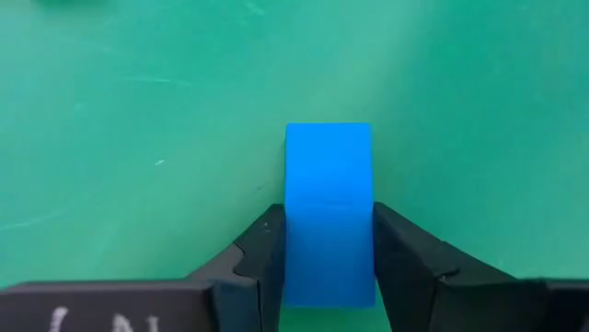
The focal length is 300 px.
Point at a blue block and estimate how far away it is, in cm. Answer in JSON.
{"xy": [329, 281], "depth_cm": 9.6}
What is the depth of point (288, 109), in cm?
12.0
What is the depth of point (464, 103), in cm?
12.5
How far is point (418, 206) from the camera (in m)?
0.117
